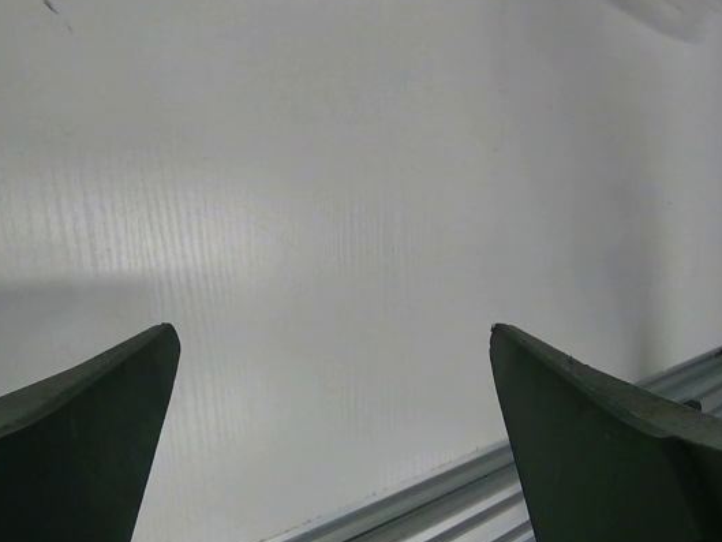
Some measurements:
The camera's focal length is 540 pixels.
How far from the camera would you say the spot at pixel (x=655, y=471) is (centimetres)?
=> 7.4 cm.
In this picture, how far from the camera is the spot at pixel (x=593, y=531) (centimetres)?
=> 9.2 cm or so.
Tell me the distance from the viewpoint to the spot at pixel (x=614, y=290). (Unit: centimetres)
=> Looks like 52.4 cm.
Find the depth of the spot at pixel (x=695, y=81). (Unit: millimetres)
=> Depth: 603 mm.
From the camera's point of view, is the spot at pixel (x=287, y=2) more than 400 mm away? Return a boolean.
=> False
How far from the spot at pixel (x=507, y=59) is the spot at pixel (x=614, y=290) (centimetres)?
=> Roughly 25.4 cm.
